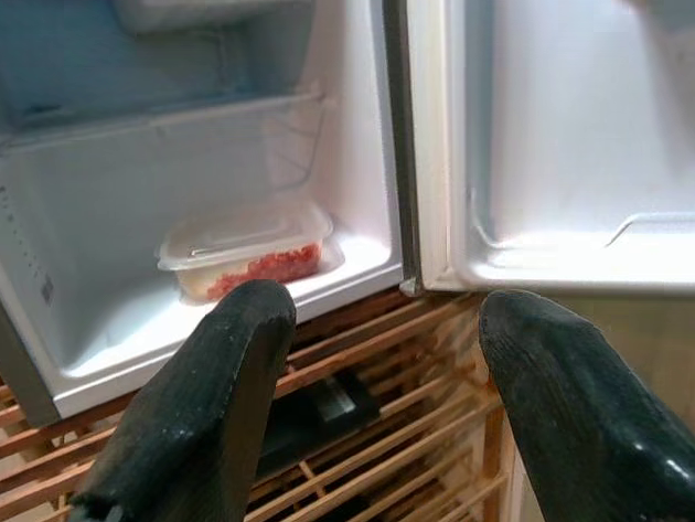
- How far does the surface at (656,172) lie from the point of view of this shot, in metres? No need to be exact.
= 0.34
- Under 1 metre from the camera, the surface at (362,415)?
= Yes
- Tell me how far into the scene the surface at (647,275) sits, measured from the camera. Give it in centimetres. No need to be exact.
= 32
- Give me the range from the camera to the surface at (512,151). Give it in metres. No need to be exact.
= 0.37
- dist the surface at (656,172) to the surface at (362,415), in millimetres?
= 417
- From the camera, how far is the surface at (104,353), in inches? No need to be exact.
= 16
